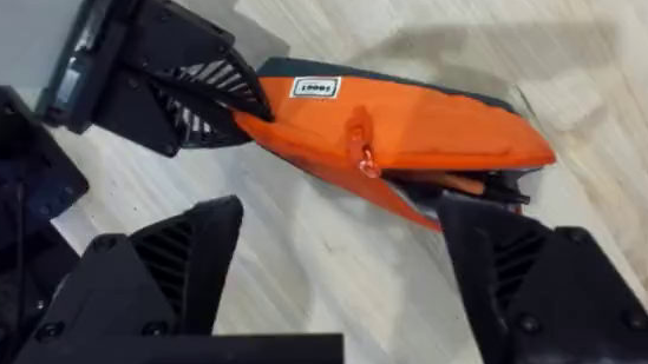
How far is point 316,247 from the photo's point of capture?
16.03 inches

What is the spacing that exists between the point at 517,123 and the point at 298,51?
181 mm

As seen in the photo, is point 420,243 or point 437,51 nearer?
point 437,51

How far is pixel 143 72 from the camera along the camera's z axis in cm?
26.3

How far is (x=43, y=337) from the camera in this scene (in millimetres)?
110

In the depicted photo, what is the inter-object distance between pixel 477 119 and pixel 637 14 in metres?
0.145

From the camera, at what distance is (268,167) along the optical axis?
0.393m

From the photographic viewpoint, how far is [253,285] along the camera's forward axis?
43.5 centimetres

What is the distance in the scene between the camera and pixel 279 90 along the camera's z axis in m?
0.328

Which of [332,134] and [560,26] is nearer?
[332,134]

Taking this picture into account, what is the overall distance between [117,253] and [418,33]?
0.278 m

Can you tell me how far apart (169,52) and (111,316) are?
186 mm

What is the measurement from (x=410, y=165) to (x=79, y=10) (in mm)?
207

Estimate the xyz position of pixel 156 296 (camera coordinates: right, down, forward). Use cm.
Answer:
(-4.6, 3.1, 12.1)

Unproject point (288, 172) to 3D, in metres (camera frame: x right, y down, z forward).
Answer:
(-0.032, -0.009, 0.390)

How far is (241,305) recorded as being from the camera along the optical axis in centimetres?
44.5

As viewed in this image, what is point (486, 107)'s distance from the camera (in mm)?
305

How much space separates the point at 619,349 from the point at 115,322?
0.402 feet

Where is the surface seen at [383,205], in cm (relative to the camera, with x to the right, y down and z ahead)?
(4.3, 1.7, 31.3)

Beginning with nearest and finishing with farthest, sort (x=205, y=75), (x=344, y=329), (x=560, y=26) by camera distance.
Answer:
(x=205, y=75), (x=560, y=26), (x=344, y=329)

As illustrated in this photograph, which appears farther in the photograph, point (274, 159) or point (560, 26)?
point (274, 159)

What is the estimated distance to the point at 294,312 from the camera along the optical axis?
43.4 centimetres

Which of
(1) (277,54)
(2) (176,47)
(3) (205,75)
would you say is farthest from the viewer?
(1) (277,54)
